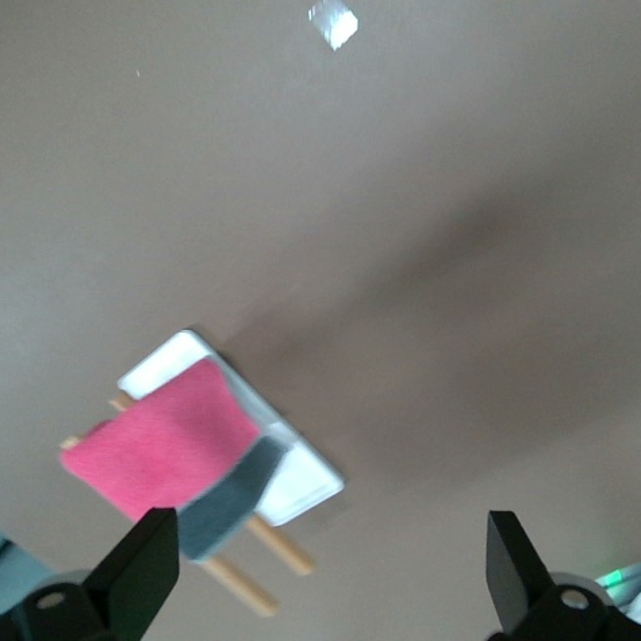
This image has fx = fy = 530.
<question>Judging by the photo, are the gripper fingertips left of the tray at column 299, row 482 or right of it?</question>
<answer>right</answer>
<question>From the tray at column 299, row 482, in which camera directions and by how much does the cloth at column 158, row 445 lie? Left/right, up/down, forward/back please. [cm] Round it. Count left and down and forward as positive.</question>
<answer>+10, -8, -15</answer>
